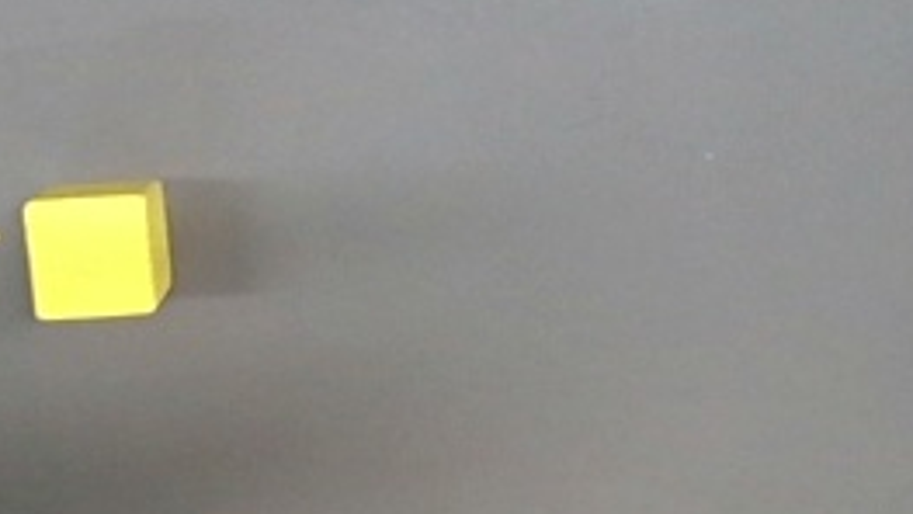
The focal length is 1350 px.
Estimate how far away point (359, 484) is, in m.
0.605
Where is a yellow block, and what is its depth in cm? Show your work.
Position in the image: (95, 237)
Edges: (30, 257), (168, 245)
Size in the image = √((168 - 30)² + (257 - 245)²) = 139 px
True size ≈ 5.5 cm
Distance = focal length × true size / size in the image = 1350 × 5.5 / 139 = 53.4 cm
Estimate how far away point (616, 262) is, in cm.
58.1
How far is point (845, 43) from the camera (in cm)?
55.9
